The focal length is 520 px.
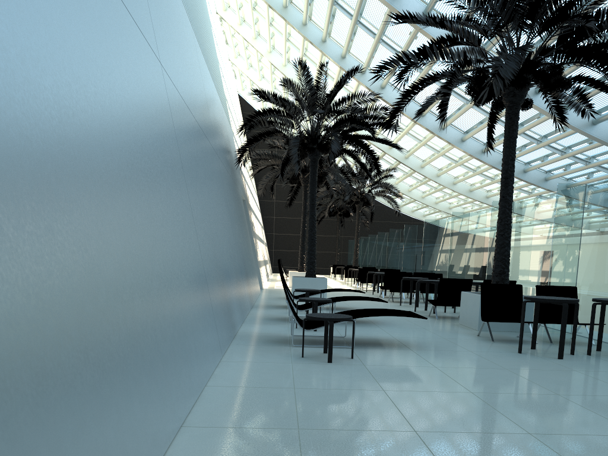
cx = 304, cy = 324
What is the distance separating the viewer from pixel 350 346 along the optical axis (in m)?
6.96

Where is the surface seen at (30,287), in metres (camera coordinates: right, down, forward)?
(-0.96, -0.13, 1.82)

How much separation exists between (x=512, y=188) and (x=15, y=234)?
30.8 ft

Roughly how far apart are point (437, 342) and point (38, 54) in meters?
6.51

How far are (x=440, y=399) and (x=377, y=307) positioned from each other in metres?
8.80

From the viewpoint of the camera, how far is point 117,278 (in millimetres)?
2781

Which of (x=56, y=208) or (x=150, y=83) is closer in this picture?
(x=56, y=208)

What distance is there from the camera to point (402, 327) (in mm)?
9416

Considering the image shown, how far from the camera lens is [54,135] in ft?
7.52

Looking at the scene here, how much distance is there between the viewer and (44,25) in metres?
2.43

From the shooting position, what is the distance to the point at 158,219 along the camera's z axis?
4.05 meters

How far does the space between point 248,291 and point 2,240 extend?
33.5 feet

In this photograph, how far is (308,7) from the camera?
18589 mm

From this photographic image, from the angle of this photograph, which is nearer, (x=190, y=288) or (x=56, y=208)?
(x=56, y=208)

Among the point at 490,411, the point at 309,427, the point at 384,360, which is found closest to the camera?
the point at 309,427

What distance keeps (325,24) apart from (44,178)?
64.1 feet

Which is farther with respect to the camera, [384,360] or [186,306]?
[384,360]

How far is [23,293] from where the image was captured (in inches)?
69.5

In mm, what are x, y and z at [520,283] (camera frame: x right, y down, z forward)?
(4782, -902, 11438)

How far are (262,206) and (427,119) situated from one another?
2018cm

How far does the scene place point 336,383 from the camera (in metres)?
4.96

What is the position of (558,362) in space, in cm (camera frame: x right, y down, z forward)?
(318, 48, 648)

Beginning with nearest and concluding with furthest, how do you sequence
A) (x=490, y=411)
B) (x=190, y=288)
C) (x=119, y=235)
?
(x=119, y=235), (x=490, y=411), (x=190, y=288)
